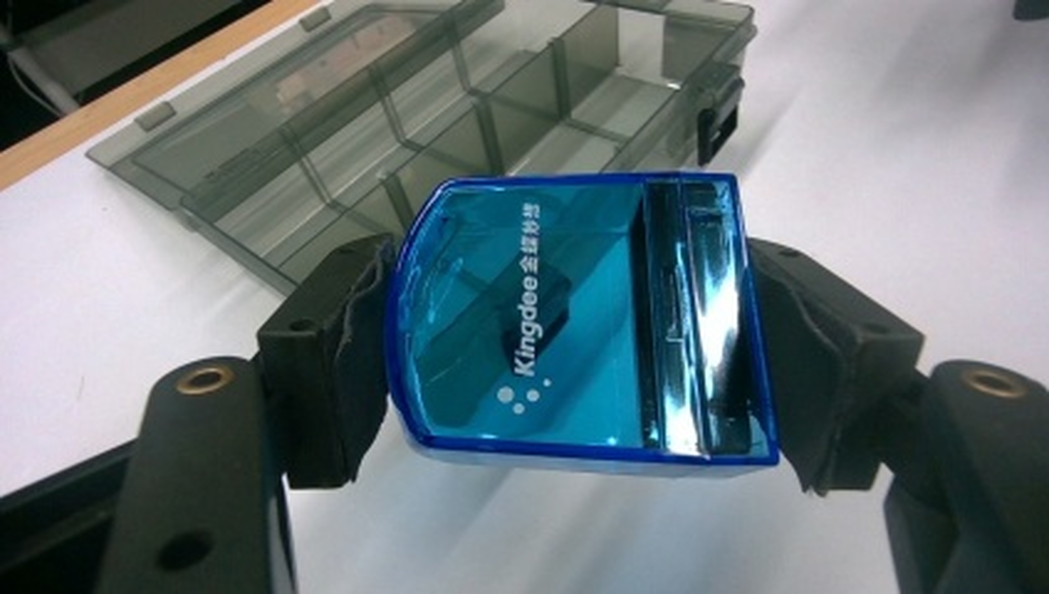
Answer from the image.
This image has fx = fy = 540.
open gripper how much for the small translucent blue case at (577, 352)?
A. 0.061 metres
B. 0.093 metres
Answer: A
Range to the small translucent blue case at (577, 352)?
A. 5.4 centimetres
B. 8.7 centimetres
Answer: B
